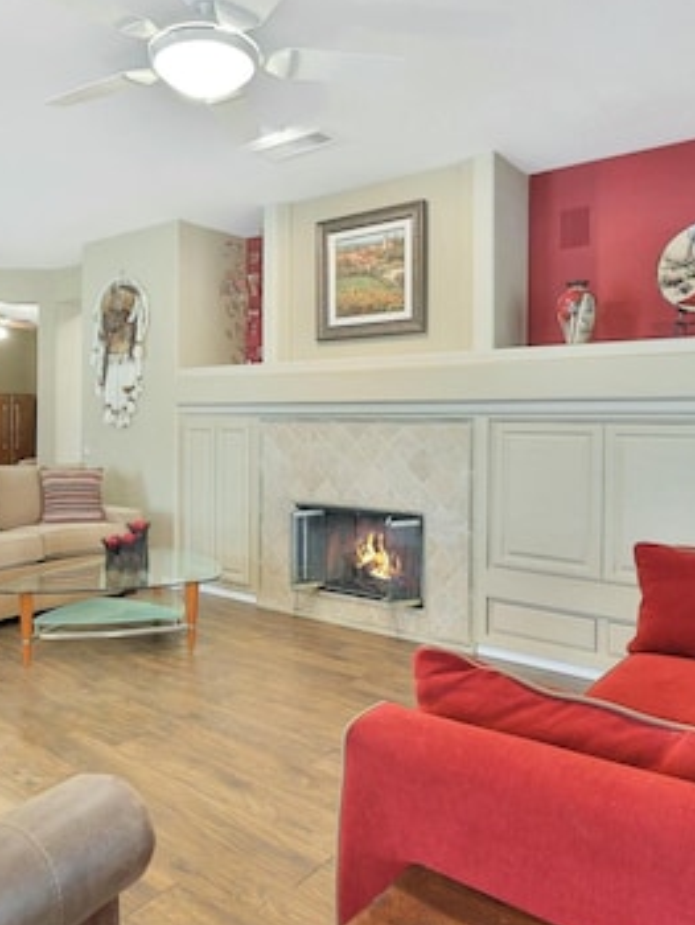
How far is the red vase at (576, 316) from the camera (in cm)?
369.7
